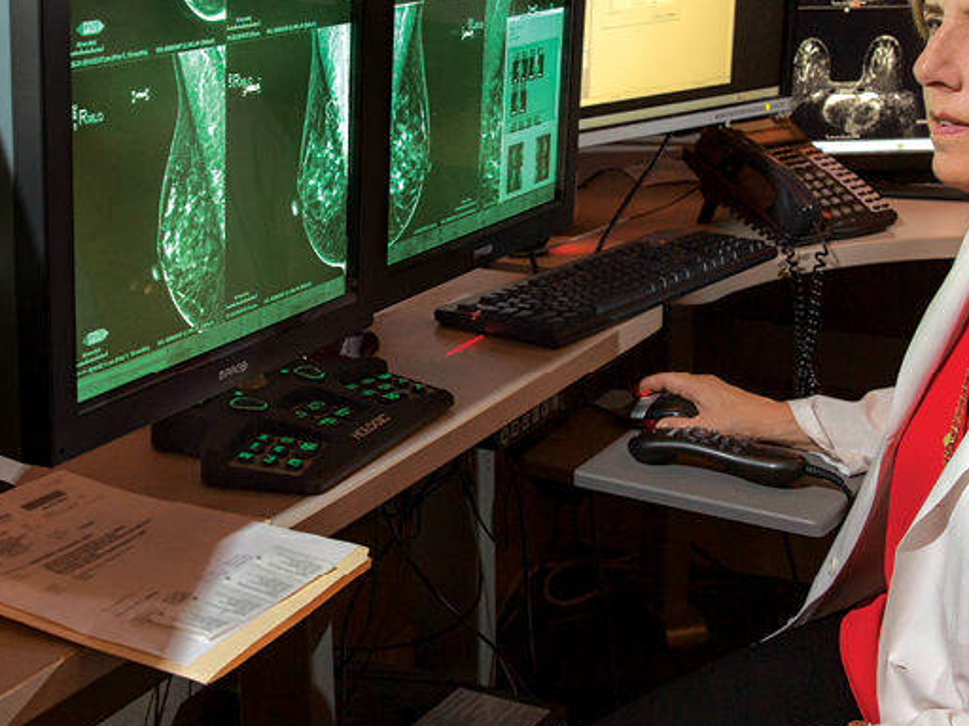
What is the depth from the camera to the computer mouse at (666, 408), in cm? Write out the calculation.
Opposite edges: (626, 418), (694, 403)
Physical size across the line of sight ≈ 8.5 cm
Apparent size = √((694 - 626)² + (418 - 403)²) = 70 px
Focal length ≈ 1460 px
Depth = focal length × physical size / apparent size = 1460 × 8.5 / 70 = 177.3 cm
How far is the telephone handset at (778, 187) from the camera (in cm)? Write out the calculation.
Opposite edges: (684, 154), (896, 217)
Physical size across the line of sight ≈ 34.2 cm
Apparent size = √((896 - 684)² + (217 - 154)²) = 221 px
Depth = focal length × physical size / apparent size = 1460 × 34.2 / 221 = 225.9 cm
